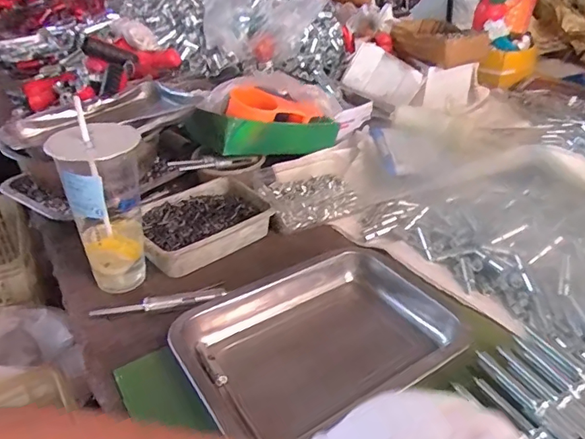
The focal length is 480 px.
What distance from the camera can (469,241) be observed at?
0.596 metres

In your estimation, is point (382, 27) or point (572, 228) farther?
point (382, 27)

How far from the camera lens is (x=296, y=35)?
1049 millimetres

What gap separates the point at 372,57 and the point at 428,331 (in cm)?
67.7

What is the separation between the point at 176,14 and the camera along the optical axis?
1.123 metres

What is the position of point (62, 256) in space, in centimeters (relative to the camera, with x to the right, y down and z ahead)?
(-29.7, 4.8, 61.7)

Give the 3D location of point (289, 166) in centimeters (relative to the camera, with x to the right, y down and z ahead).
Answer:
(-0.4, -8.2, 74.5)

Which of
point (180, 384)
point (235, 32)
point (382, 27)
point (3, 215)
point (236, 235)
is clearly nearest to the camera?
point (180, 384)

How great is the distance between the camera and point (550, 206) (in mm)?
593

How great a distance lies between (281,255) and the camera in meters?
0.645

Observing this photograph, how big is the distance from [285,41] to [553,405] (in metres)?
0.879

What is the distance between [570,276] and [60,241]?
62.5cm

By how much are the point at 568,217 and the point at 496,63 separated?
0.678 meters

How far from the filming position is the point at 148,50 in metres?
1.013

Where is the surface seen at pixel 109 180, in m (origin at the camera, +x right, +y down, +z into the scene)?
(-0.247, -0.052, 0.643)

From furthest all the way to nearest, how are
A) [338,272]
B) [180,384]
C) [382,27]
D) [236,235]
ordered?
1. [382,27]
2. [236,235]
3. [338,272]
4. [180,384]

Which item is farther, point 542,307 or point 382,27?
point 382,27

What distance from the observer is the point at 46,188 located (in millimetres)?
687

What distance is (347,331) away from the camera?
497 millimetres

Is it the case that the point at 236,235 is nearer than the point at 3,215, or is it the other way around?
the point at 236,235

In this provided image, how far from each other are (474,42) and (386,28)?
0.259 meters

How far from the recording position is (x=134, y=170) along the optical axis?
2.222 feet

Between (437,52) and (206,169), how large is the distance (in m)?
0.592
